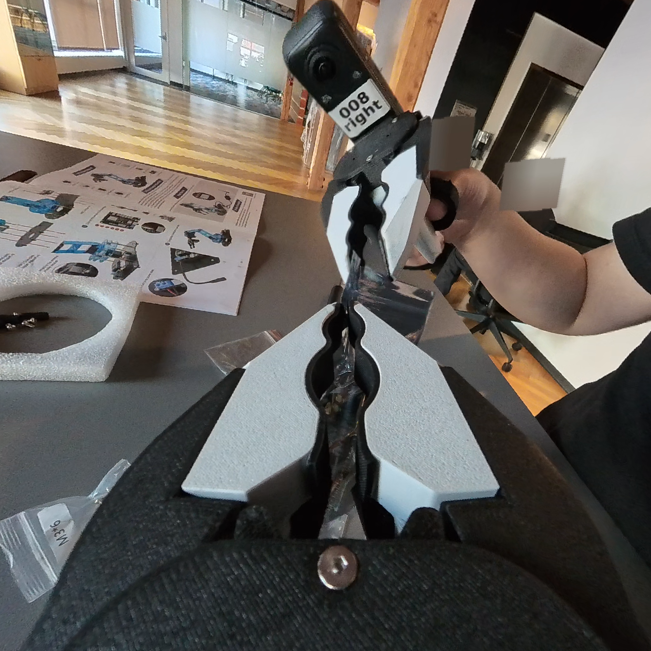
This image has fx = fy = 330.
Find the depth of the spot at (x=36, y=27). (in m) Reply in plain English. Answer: The range from the camera to the spot at (x=36, y=27) is 4.720 m.
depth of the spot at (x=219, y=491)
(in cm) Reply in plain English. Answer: The depth of the spot at (x=219, y=491) is 6.5 cm.
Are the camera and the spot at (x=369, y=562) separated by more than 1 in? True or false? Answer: True.
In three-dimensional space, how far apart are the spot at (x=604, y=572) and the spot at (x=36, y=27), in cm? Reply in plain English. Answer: Going straight from the spot at (x=604, y=572) to the spot at (x=36, y=27) covers 714.0 cm.
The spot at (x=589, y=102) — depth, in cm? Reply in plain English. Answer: The spot at (x=589, y=102) has a depth from the camera of 231.2 cm.
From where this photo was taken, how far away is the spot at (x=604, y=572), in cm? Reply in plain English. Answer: The spot at (x=604, y=572) sits 4.8 cm from the camera.
